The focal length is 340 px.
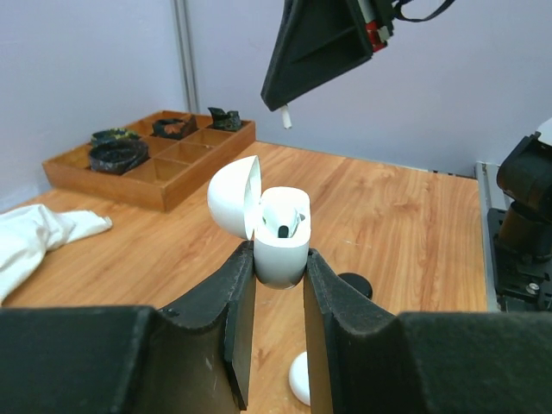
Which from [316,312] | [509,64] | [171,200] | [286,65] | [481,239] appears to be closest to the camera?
[316,312]

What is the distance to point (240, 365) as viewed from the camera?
0.10 metres

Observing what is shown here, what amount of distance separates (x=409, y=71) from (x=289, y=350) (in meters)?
0.61

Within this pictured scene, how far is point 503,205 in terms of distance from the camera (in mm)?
566

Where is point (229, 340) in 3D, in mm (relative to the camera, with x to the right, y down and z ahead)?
(-12, 30, 78)

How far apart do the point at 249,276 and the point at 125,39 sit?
2.556 feet

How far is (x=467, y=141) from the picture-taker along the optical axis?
70.7cm

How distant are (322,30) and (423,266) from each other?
0.32 metres

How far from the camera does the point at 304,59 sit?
0.24 m

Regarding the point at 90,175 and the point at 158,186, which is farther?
the point at 90,175

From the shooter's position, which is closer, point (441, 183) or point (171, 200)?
point (171, 200)

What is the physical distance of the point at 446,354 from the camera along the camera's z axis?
1.22 inches

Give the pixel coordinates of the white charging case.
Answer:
[282,242]

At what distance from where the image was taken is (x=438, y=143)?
734mm

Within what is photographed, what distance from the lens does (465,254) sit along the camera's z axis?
18.01 inches

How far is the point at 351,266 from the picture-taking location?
0.44 m

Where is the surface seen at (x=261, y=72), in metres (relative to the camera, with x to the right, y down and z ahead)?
(-0.048, -0.337, 0.819)

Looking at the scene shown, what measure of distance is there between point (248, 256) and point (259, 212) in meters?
0.02
